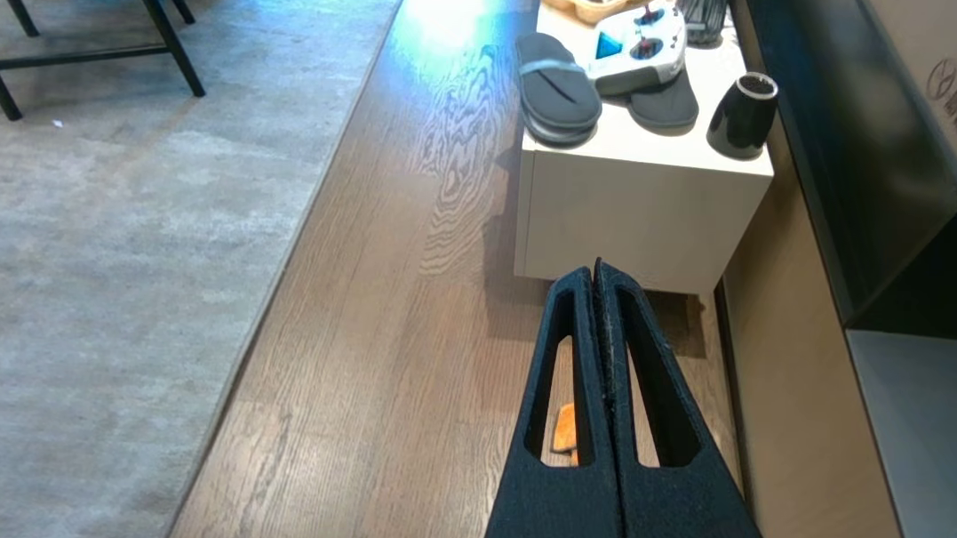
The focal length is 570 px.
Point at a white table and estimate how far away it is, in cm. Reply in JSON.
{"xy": [644, 212], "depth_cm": 93.8}
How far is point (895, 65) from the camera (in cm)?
69.5
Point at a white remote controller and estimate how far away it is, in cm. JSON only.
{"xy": [635, 49], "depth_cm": 91.6}
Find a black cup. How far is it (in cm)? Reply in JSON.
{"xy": [742, 116], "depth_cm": 84.4}
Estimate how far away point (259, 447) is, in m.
0.95
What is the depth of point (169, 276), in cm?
113.2
